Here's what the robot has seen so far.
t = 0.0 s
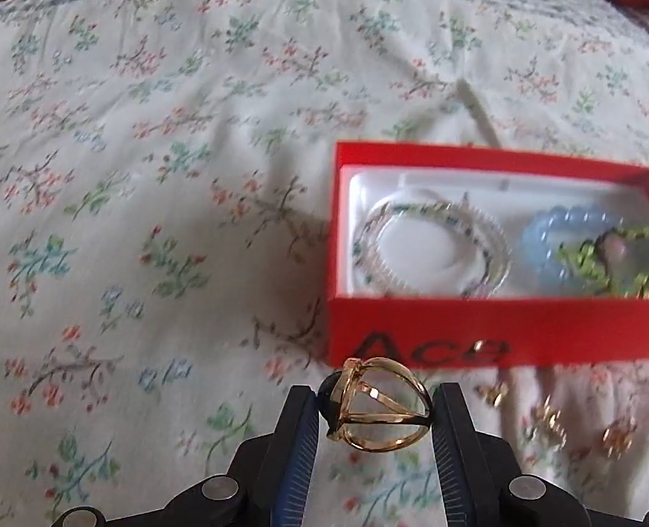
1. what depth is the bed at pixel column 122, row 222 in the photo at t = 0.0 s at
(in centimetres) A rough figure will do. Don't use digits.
Twenty-five centimetres
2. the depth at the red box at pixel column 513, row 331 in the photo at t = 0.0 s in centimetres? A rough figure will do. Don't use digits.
Eighteen centimetres
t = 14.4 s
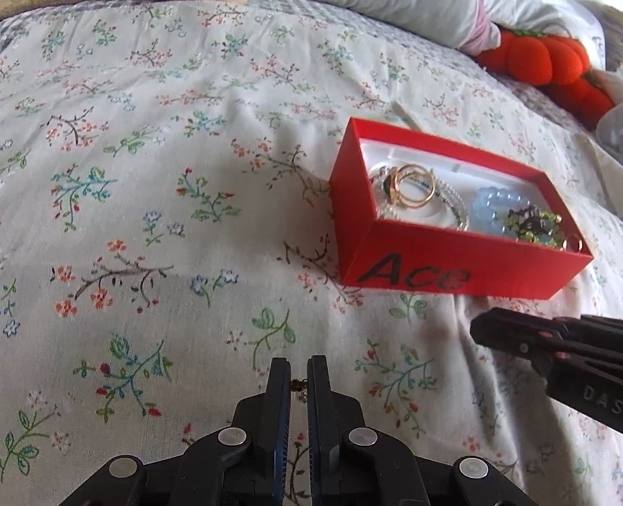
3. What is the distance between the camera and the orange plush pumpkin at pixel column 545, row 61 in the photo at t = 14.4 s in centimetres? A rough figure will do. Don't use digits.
Sixty-three centimetres
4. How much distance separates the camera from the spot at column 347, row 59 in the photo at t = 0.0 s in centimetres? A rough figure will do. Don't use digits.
Forty centimetres
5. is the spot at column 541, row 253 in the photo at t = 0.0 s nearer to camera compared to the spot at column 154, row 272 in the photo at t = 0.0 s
Yep
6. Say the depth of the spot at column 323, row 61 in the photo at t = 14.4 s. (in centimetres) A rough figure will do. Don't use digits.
Thirty-nine centimetres
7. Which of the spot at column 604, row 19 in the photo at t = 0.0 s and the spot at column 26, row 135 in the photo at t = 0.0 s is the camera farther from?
The spot at column 604, row 19 in the photo at t = 0.0 s
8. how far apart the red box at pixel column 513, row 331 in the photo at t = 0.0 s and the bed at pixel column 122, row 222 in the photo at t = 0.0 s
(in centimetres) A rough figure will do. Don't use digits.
Twenty-one centimetres
